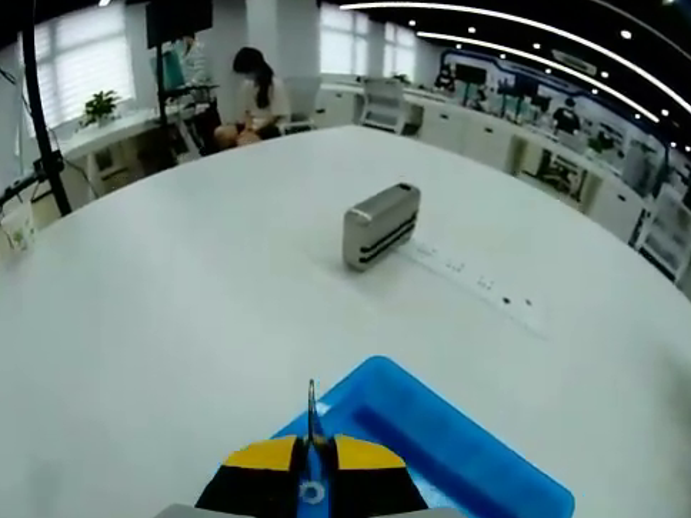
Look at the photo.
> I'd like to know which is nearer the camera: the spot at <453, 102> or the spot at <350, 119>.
spot at <350, 119>
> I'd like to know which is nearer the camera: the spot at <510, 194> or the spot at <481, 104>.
spot at <510, 194>
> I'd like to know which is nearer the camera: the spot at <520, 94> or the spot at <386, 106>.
spot at <386, 106>
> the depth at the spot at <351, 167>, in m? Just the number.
0.59
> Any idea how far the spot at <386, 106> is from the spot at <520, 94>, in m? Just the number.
3.13
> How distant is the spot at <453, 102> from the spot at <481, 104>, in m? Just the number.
0.59
